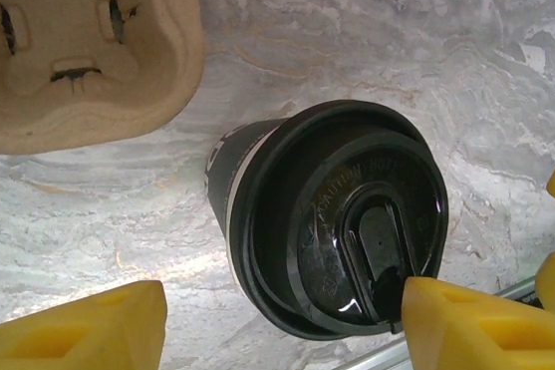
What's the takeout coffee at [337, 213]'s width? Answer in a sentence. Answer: Measured across, the takeout coffee at [337, 213] comes to 8.3 centimetres.
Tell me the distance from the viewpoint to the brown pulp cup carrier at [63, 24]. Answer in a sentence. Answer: The range from the camera to the brown pulp cup carrier at [63, 24] is 17.9 centimetres.
